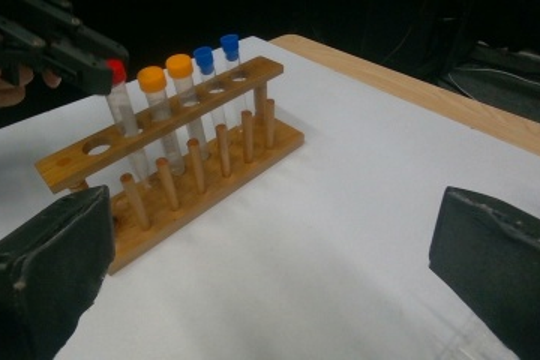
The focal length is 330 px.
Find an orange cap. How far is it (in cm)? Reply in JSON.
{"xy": [150, 77], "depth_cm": 24.3}
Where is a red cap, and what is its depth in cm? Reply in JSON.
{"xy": [116, 65], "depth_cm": 23.1}
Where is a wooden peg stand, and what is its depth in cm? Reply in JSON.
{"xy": [155, 209], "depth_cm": 29.6}
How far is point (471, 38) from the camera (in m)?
1.580
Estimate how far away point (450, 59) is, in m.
1.461
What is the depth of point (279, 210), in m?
0.304
